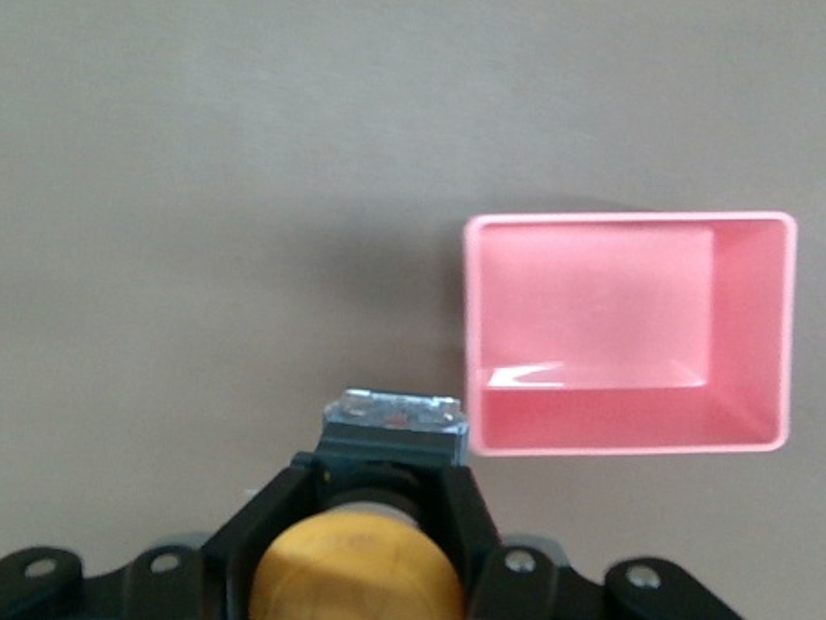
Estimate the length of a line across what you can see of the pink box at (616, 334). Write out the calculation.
True span ~ 14.7 cm
Edges: (467, 335), (791, 333)
Span in the image = sqrt((791 - 467)**2 + (335 - 333)**2) = 324 px
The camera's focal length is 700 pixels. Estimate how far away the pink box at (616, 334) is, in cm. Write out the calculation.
Distance from the camera = focal length * true span / span in the image = 700 * 14.7 / 324 = 31.8 cm
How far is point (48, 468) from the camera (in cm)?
38.9
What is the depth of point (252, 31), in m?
0.365
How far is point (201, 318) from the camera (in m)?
0.381
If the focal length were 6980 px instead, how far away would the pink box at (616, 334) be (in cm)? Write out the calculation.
Distance from the camera = focal length * true span / span in the image = 6980 * 14.7 / 324 = 316.7 cm
